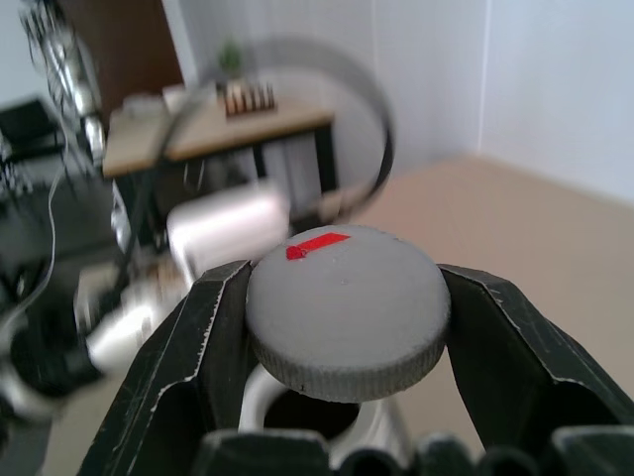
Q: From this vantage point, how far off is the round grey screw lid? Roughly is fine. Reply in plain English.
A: It's roughly 9 cm from the lens.
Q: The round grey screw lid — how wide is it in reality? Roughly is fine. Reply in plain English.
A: 4 cm
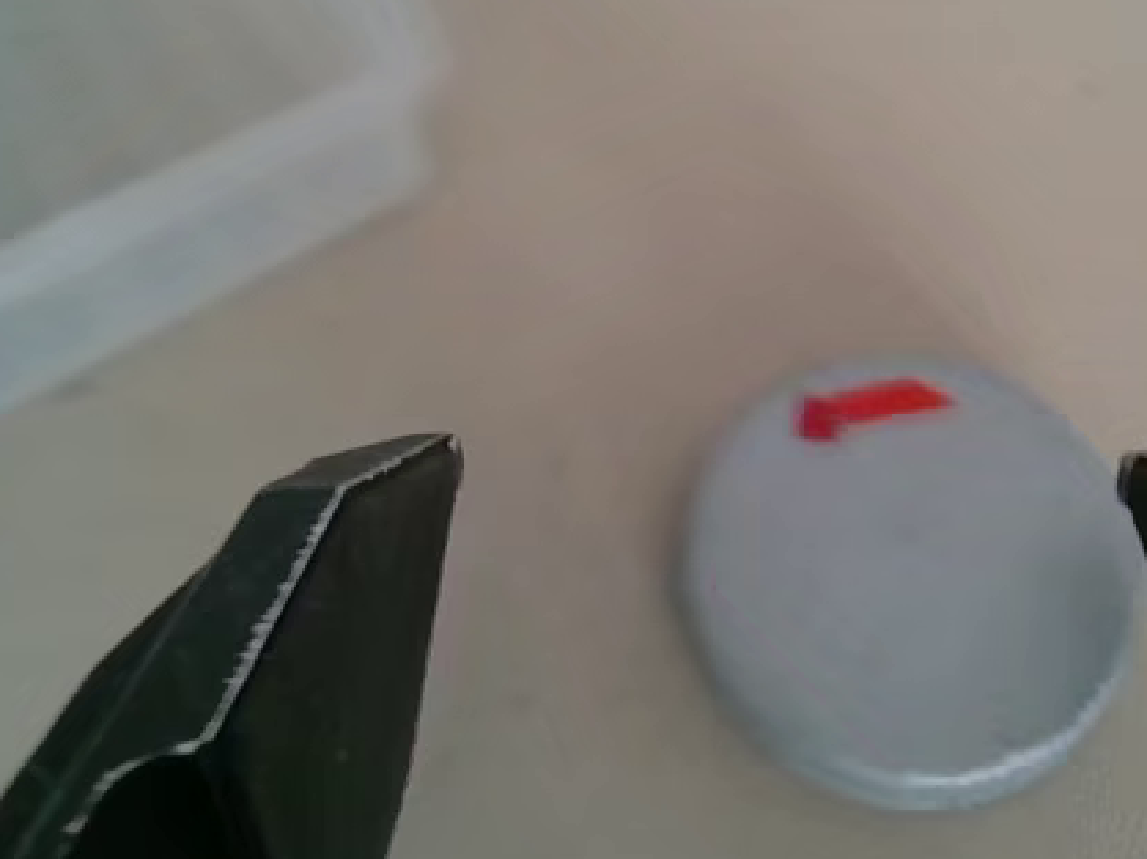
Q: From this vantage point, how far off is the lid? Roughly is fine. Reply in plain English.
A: It's roughly 12 cm from the lens.
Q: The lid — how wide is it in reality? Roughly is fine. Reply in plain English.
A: 5 cm
